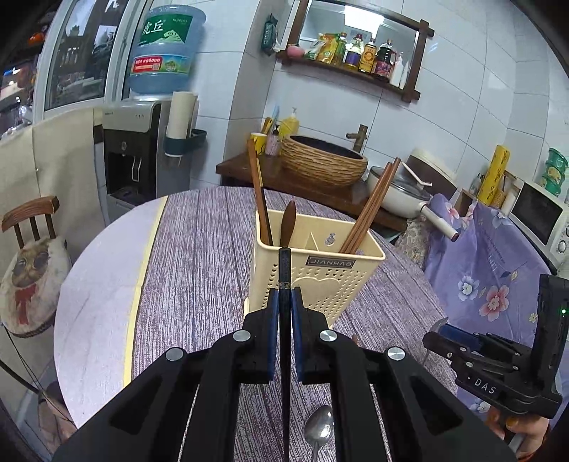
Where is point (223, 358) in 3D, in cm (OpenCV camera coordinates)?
(-2.0, 4.0, 6.2)

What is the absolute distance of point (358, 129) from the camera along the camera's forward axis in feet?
3.306

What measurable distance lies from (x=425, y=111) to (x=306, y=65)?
68.4 centimetres

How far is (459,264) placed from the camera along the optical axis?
0.718 m

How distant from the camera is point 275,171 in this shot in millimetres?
857

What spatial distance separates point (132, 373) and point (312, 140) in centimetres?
110.2

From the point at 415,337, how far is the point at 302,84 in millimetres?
1184

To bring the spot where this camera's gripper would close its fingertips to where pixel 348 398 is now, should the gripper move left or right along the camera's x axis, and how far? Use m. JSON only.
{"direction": "right", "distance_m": 0.017}

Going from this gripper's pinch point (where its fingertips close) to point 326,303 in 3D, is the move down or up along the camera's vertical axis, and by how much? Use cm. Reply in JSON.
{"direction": "down", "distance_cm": 4.7}

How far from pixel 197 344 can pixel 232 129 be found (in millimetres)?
833

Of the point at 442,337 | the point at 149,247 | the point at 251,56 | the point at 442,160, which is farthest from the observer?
the point at 442,160

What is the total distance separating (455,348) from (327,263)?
0.509 feet

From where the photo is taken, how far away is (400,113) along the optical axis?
90.0cm

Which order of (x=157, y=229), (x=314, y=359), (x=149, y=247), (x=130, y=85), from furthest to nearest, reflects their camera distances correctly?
(x=130, y=85)
(x=157, y=229)
(x=149, y=247)
(x=314, y=359)

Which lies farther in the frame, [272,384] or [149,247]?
[149,247]

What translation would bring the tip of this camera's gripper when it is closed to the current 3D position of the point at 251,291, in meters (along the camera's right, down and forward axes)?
(-0.039, 0.027, 0.116)

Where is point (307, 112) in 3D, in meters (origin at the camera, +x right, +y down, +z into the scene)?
(0.117, -0.673, 1.018)

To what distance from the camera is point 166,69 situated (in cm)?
50.0

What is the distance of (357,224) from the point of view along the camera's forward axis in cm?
26.8

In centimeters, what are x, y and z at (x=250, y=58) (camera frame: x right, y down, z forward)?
(-14.2, -73.9, 66.0)

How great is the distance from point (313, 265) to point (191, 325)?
18.7cm

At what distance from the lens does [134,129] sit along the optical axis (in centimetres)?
54.4

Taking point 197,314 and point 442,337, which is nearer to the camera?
point 442,337

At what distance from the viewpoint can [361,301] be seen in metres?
0.372

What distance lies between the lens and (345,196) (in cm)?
79.7

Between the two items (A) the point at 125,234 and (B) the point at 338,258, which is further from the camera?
(A) the point at 125,234

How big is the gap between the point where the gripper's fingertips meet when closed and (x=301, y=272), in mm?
87
